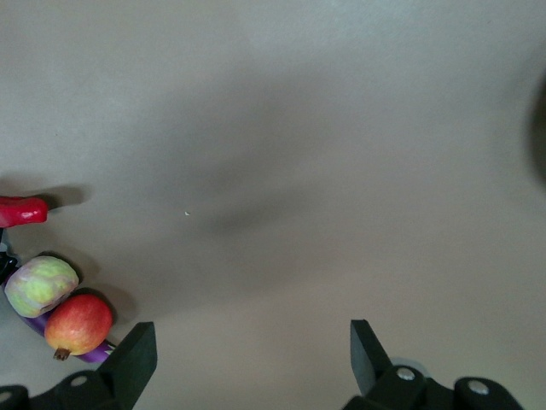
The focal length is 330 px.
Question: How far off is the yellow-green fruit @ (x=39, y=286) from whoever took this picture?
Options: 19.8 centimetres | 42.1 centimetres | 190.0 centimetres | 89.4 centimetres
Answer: 42.1 centimetres

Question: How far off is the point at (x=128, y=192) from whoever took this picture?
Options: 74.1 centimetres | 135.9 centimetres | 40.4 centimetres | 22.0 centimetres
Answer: 40.4 centimetres

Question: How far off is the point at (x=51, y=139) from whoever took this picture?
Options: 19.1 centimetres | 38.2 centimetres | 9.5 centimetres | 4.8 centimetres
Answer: 38.2 centimetres

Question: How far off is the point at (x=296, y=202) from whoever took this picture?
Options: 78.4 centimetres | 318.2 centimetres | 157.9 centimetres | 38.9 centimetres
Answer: 38.9 centimetres

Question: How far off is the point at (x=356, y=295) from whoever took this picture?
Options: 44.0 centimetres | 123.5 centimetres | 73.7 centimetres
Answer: 44.0 centimetres

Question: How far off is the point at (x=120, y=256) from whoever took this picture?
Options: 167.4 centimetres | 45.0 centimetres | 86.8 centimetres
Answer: 45.0 centimetres

